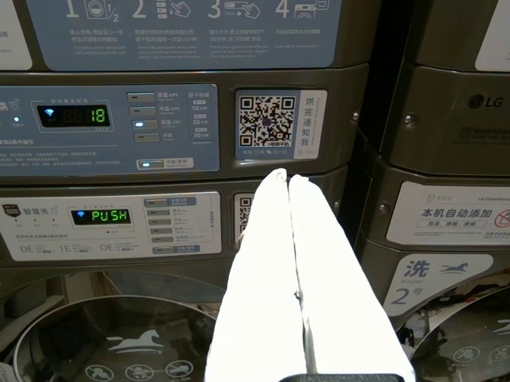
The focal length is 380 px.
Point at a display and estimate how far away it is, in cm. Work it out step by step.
Position in the image: (59, 116)
Endpoints: (39, 116), (108, 115)
Size in pixels = √((108 - 39)² + (116 - 115)²) = 69 px
True size ≈ 6.8 cm
Depth = focal length × true size / size in pixels = 380 × 6.8 / 69 = 37.4 cm
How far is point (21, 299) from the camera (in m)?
0.561
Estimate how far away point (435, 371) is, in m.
0.781
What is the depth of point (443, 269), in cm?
58.1
